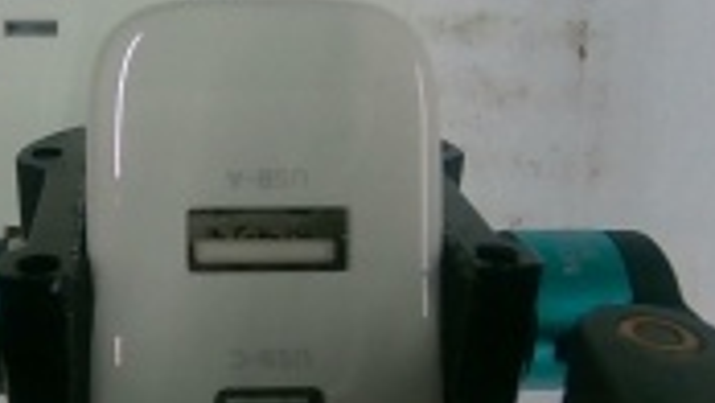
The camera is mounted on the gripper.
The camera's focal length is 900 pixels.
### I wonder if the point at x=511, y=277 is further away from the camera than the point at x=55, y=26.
nope

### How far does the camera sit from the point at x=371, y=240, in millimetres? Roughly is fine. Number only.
89

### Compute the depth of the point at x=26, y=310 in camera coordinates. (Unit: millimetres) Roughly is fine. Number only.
78

